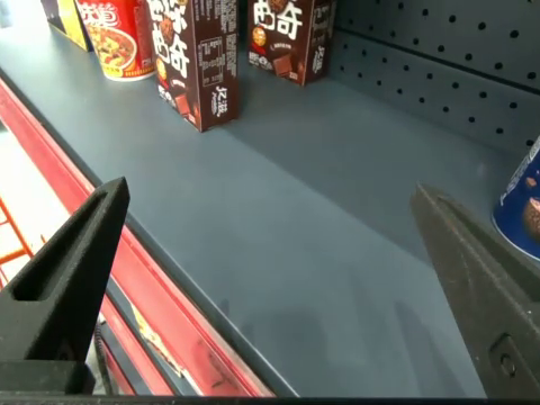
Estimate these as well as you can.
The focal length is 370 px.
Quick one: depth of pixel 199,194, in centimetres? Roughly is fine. Somewhere near 30 centimetres.
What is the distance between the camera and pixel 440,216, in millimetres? Pixel 440,216 sits about 107 millimetres away.
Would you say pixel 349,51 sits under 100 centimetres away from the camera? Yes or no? yes
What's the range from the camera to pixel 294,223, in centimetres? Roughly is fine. Approximately 28 centimetres.
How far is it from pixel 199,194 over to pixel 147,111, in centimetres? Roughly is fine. 14 centimetres
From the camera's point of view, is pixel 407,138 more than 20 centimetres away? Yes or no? yes
